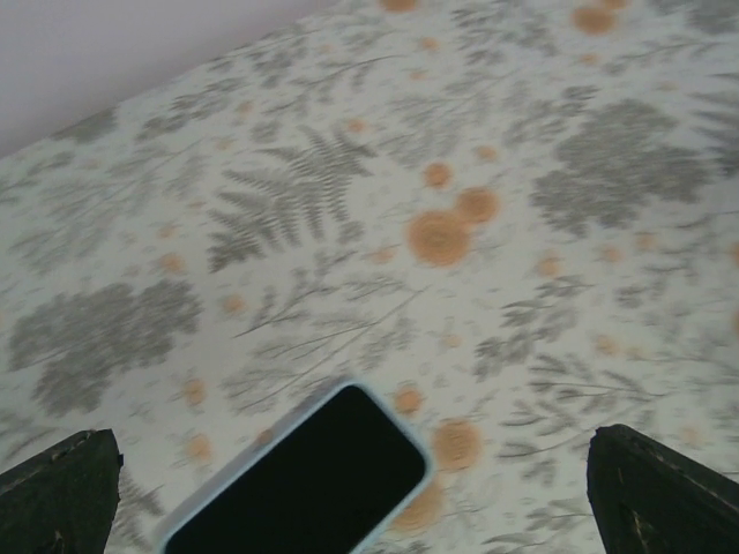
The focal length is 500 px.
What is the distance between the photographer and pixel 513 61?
0.442m

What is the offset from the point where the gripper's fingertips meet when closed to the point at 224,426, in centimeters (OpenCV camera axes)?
(-8.6, 5.8, 20.7)

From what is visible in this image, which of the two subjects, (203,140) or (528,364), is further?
(203,140)

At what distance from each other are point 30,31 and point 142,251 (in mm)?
177

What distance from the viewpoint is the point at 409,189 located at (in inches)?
15.01

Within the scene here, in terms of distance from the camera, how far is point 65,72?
37.9 cm

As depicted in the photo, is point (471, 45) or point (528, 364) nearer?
point (528, 364)

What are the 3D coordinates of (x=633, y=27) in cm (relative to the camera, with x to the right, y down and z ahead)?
(23.9, -22.7, 46.3)

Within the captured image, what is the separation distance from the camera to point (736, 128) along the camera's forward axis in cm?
41.1

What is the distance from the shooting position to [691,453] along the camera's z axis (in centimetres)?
30.2

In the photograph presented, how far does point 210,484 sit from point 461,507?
14.6 centimetres

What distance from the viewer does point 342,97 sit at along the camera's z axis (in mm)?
421

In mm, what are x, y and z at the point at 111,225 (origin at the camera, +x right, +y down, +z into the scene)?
(-194, -39, 363)

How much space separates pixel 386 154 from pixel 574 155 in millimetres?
147

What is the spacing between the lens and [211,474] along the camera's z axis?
29.0 centimetres

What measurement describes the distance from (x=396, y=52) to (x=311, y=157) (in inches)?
5.42

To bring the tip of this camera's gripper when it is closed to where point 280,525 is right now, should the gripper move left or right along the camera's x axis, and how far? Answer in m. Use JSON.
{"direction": "left", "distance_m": 0.046}

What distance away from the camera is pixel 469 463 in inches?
11.69

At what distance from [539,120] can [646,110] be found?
0.293ft

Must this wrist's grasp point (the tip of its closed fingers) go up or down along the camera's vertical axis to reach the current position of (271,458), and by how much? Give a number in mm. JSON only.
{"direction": "down", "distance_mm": 70}

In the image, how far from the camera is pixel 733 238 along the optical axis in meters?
0.367

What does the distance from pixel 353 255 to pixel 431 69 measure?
0.195m

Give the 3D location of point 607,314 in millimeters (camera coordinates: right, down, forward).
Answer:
(158, 25, 340)

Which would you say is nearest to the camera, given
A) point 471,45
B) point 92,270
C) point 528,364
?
point 528,364

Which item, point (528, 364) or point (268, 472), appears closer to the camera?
point (268, 472)

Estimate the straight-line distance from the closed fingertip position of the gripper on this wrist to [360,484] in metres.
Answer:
0.202

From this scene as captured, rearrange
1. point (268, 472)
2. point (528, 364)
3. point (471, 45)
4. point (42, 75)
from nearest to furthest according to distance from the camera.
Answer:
point (268, 472), point (528, 364), point (42, 75), point (471, 45)
